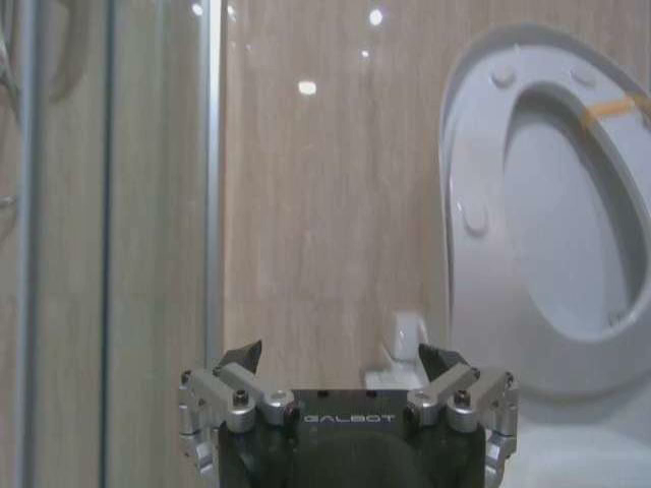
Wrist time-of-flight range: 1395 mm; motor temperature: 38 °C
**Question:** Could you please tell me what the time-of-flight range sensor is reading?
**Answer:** 1395 mm

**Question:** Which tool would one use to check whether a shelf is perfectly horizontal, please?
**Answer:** A spirit level

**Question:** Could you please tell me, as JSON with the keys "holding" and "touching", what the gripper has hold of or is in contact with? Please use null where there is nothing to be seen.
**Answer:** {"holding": null, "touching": null}

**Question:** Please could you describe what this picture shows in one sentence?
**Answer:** It shows a sideways view of a bathroom from a robot's wrist, with a white toilet on the right, beige shiny wall panels in the middle, glass panels with metal frames on the left, and an open gripper at the bottom.

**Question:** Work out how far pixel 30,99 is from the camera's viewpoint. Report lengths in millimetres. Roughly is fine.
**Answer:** 323

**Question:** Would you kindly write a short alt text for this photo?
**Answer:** A robot gripper with open fingers in a bathroom, beside a white toilet with its seat raised.

